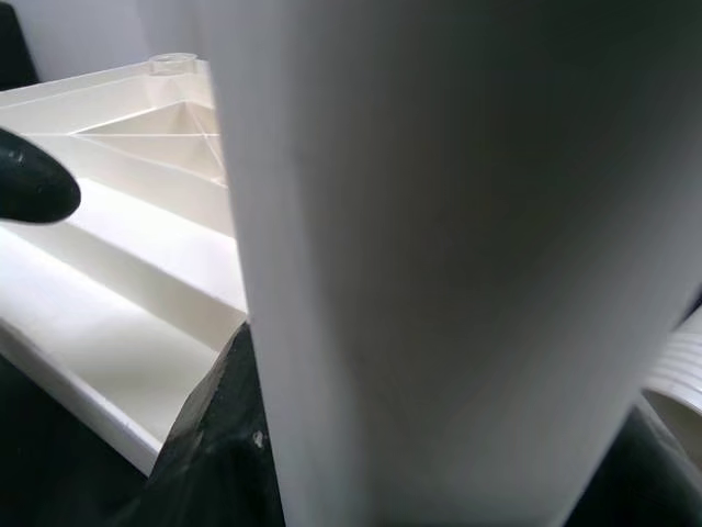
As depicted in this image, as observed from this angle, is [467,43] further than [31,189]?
No

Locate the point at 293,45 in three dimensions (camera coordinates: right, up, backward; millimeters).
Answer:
(-5, 20, -42)

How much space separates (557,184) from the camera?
4.3cm

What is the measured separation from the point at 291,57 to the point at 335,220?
0.017 metres

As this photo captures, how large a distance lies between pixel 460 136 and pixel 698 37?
0.022 meters

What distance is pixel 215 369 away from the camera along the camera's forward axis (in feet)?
0.226

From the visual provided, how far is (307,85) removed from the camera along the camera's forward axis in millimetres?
44

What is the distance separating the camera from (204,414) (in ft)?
0.198

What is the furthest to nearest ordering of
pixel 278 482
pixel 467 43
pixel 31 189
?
pixel 31 189
pixel 278 482
pixel 467 43

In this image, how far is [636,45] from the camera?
39mm

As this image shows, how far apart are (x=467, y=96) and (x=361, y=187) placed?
0.013 m

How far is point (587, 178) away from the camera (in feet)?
0.143

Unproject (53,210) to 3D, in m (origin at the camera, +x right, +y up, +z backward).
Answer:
(-0.067, 0.011, -0.099)

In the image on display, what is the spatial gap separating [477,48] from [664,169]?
25 millimetres

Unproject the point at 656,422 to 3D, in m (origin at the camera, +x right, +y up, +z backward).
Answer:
(0.044, -0.023, -0.063)

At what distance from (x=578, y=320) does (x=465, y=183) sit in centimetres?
2.2

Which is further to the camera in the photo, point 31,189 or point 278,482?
point 31,189

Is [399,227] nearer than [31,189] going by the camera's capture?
Yes

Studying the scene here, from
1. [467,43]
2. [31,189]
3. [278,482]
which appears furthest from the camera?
[31,189]

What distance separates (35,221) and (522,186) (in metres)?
0.104

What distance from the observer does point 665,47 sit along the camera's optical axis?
1.55 inches

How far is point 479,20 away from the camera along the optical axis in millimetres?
38

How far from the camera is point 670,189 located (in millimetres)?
48
